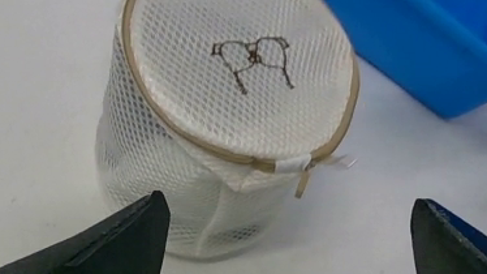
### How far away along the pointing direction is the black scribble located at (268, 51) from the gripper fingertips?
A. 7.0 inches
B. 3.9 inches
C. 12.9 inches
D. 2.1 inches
A.

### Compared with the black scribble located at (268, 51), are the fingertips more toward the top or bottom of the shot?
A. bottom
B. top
A.

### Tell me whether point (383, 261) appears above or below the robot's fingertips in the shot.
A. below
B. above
A.

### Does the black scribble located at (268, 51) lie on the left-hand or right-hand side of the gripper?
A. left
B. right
A.

